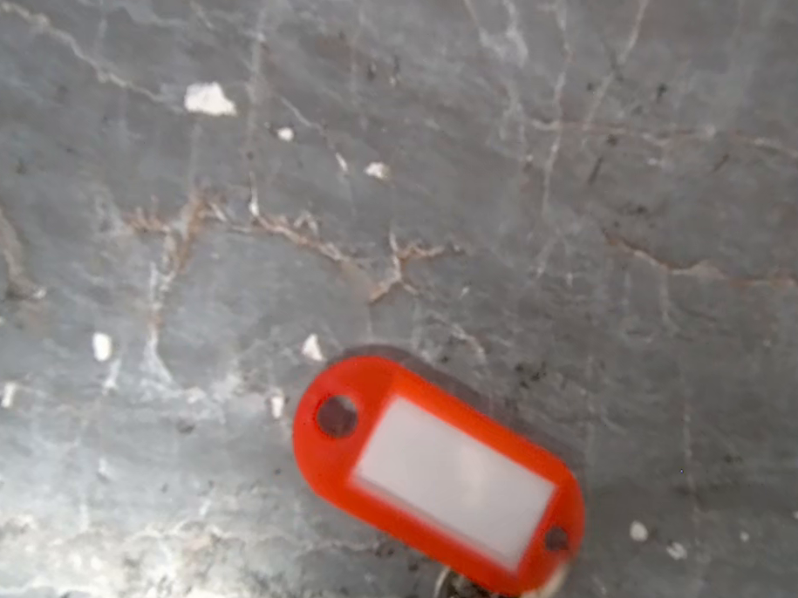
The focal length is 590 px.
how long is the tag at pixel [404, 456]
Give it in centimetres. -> 4.9
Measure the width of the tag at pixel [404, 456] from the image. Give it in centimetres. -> 2.2
